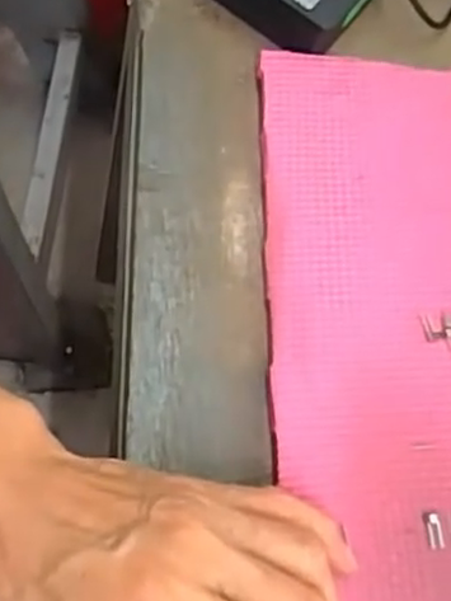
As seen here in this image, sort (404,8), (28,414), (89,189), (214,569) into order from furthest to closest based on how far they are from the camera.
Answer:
1. (89,189)
2. (404,8)
3. (28,414)
4. (214,569)

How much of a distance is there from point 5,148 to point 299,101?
0.669 metres

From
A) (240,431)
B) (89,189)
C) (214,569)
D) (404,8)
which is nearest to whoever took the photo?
(214,569)

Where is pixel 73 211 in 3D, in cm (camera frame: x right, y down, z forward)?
(-20.7, -12.1, 112.4)

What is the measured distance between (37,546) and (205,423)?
0.091 metres

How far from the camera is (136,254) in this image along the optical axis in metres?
0.369

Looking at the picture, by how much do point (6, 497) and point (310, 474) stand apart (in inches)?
4.69

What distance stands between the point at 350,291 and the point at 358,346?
2.4 cm

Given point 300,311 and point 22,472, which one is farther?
point 300,311

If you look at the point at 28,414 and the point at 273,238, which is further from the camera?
the point at 273,238

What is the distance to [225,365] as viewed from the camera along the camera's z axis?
36.1 cm

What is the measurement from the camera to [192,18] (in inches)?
16.18

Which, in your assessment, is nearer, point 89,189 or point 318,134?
point 318,134

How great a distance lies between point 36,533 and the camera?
28.9 centimetres

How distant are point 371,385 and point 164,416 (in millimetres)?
87

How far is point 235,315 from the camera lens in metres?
0.370

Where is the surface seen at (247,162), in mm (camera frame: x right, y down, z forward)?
(10, -65, 392)

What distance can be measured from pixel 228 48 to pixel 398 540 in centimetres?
23.3

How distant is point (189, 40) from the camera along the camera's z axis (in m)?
0.407

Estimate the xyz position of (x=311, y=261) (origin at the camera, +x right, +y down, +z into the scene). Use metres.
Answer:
(0.038, -0.018, 0.376)

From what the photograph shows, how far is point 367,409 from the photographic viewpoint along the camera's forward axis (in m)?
0.359

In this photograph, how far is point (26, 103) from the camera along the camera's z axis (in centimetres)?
106.9

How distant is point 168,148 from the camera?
38.7 centimetres
